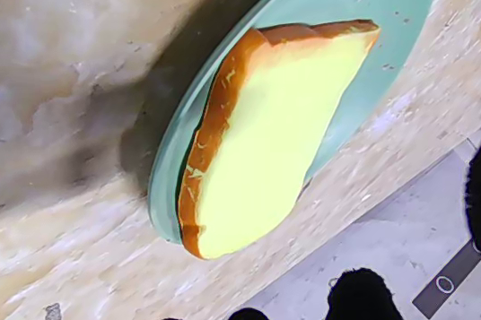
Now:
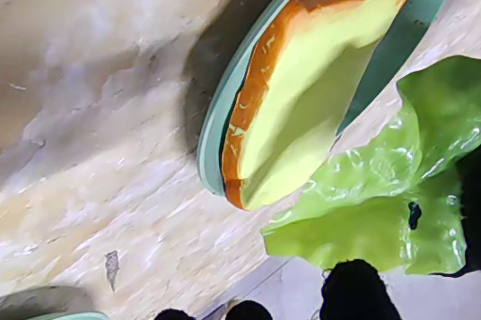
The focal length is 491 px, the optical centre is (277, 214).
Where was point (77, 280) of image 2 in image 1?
out of view
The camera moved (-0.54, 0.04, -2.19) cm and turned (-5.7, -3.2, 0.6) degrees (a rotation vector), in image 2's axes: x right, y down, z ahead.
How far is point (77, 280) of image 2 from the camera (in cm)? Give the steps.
In image 1: out of view, so can't triangulate
Depth ≈ 28.2 cm
